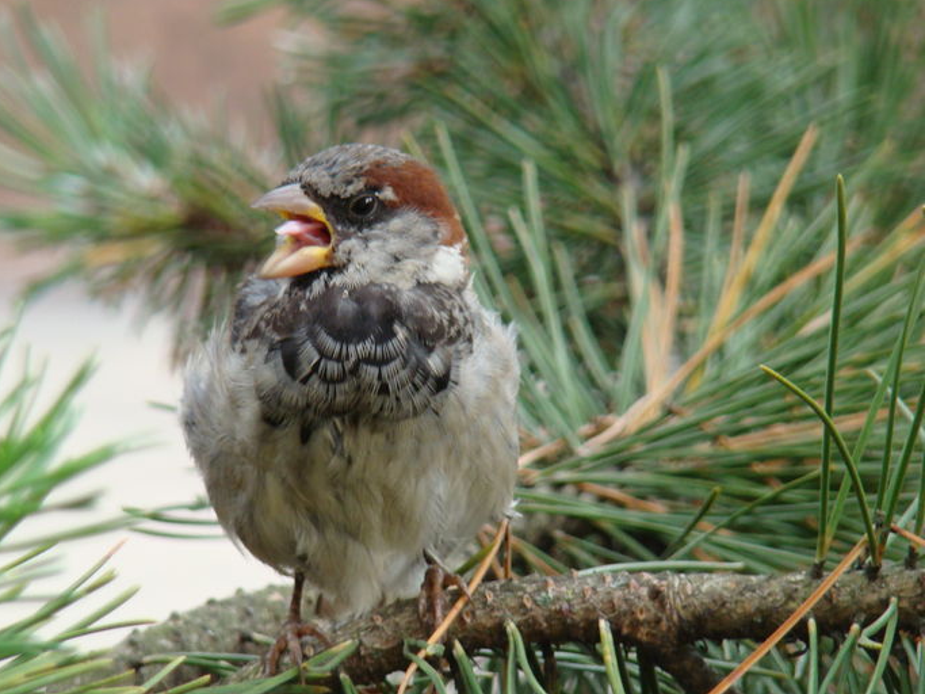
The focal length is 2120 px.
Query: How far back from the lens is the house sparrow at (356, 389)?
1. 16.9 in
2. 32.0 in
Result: 1
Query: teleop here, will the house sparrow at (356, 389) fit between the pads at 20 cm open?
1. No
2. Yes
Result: 2
